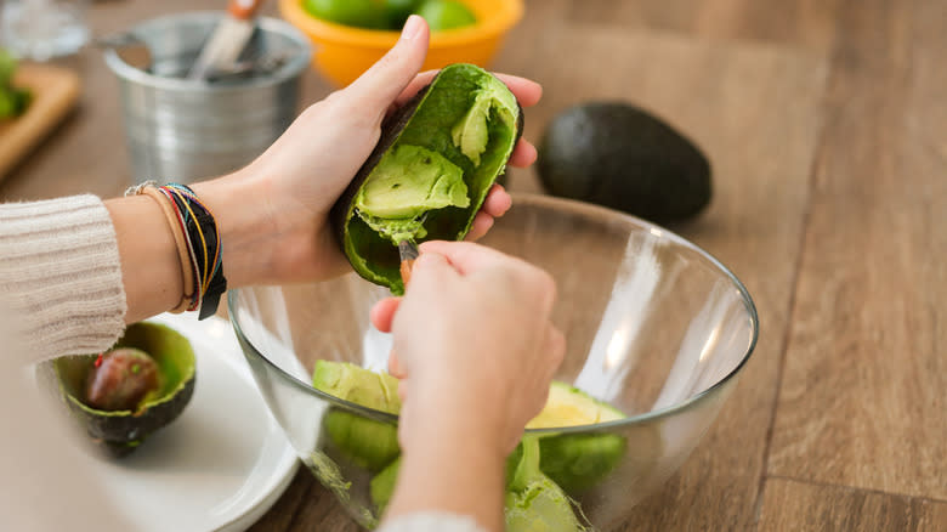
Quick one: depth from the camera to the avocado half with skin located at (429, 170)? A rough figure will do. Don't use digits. sixty-four centimetres
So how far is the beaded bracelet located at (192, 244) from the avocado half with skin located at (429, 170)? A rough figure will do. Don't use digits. eleven centimetres
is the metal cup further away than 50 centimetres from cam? yes
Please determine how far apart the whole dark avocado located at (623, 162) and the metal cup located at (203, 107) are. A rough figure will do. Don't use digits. twenty-six centimetres
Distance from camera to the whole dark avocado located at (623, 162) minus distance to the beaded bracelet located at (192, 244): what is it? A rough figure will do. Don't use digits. nineteen centimetres
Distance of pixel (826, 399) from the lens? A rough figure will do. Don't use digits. seventy-one centimetres
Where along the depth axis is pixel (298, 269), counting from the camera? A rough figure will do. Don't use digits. sixty-seven centimetres
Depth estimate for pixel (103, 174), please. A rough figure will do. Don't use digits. ninety-one centimetres
